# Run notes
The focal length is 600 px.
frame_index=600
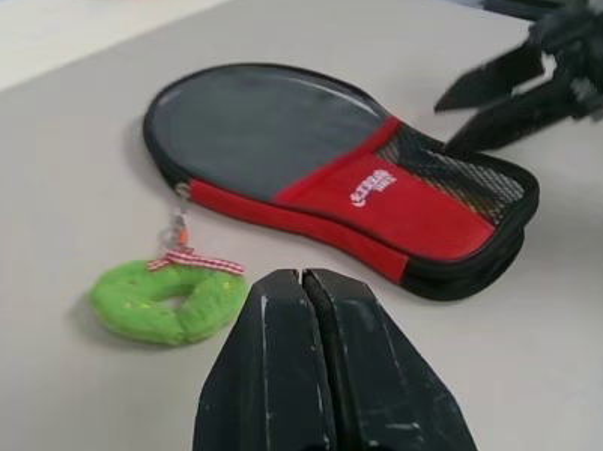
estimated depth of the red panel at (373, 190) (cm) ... 36
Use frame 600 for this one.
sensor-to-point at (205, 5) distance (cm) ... 66
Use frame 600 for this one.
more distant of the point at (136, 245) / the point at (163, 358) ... point at (136, 245)
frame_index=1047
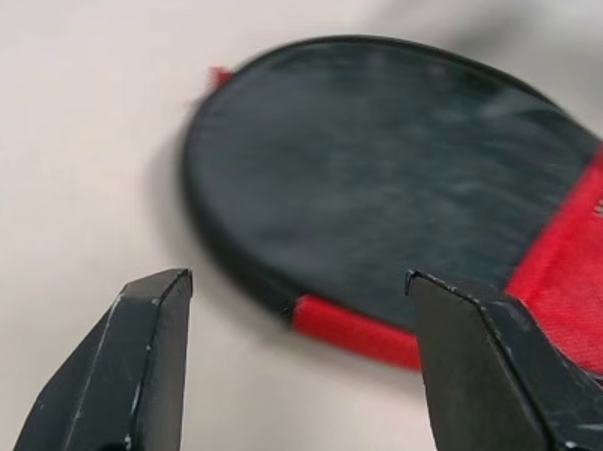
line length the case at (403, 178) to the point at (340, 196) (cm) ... 3
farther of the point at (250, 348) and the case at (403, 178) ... case at (403, 178)
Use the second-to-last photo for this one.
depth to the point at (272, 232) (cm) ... 35
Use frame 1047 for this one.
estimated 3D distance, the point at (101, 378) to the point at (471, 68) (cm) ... 29
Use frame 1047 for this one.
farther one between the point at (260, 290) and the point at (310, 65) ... point at (310, 65)
